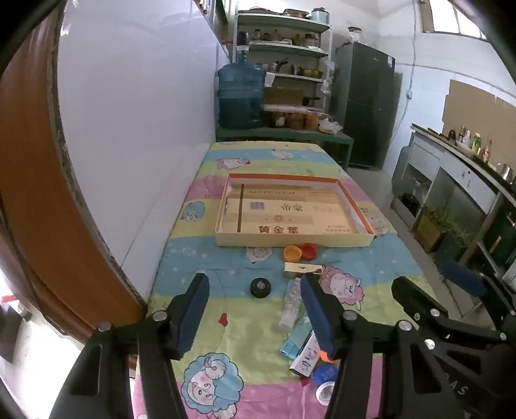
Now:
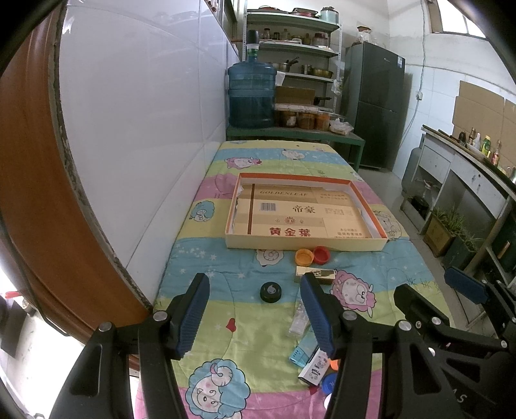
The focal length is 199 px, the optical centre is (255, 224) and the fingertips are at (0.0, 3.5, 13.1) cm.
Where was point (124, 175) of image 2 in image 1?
[118, 177]
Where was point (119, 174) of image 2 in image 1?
[112, 177]
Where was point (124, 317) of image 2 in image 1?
[121, 316]
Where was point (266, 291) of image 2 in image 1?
[255, 287]
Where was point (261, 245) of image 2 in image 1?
[250, 243]
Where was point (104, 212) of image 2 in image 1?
[101, 214]
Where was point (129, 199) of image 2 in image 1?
[122, 201]
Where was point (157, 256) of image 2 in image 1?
[151, 256]
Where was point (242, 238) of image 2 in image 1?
[232, 236]
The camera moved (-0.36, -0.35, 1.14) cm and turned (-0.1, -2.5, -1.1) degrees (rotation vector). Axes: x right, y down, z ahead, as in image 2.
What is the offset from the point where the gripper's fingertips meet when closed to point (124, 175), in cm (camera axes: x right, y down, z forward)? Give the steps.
Match in image 1: (118, 177)
Lens distortion: too large to triangulate
Estimated depth: about 18.9 cm
Right of the camera: about -15.2 cm
Down from the camera: about -5.8 cm
Offset = (right, down, depth) - fingertips = (-15.2, -5.8, 18.9) - (0.0, 3.5, 13.1) = (-15.2, -9.3, 5.8) cm
Between the fingers? no
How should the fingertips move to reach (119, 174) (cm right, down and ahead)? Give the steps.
Match in image 1: (112, 177)
Lens distortion: too large to triangulate
Estimated depth: about 17.8 cm
Right of the camera: about -15.2 cm
Down from the camera: about -5.6 cm
Offset = (right, down, depth) - fingertips = (-15.2, -5.6, 17.8) - (0.0, 3.5, 13.1) = (-15.2, -9.1, 4.7) cm
Between the fingers? no
